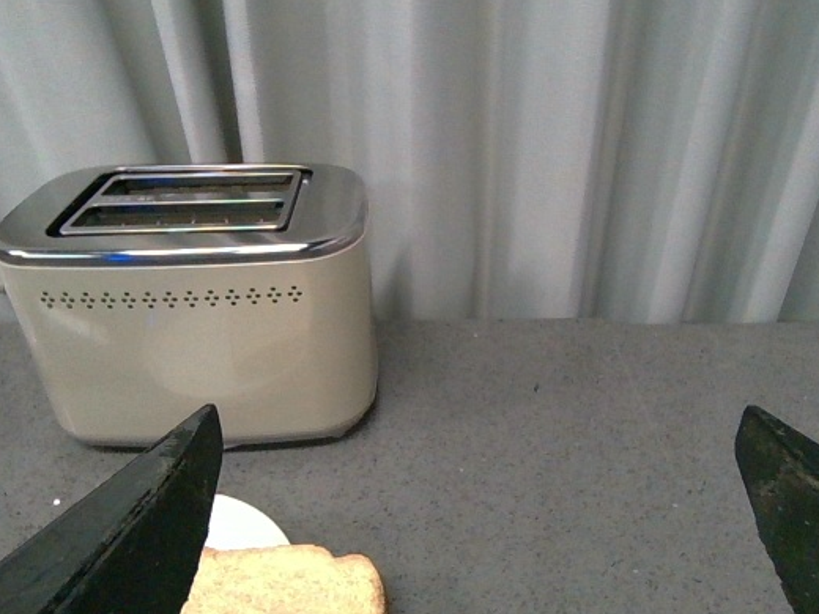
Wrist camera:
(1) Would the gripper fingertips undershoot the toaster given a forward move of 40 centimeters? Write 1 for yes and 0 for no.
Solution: 0
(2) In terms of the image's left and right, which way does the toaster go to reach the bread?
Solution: right
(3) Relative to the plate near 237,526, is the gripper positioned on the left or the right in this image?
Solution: right
